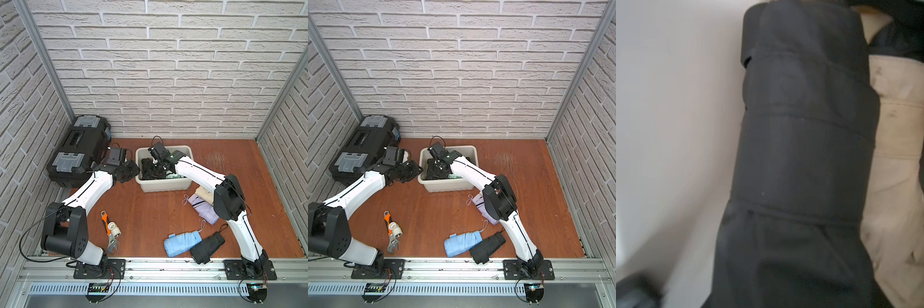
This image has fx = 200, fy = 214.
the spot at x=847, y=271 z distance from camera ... 0.06 meters.
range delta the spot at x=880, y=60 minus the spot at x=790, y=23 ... 0.02 meters.
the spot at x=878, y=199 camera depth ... 0.10 meters.
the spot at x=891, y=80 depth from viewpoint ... 0.09 meters.
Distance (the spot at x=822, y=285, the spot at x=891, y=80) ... 0.09 meters.
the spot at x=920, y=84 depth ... 0.09 meters.
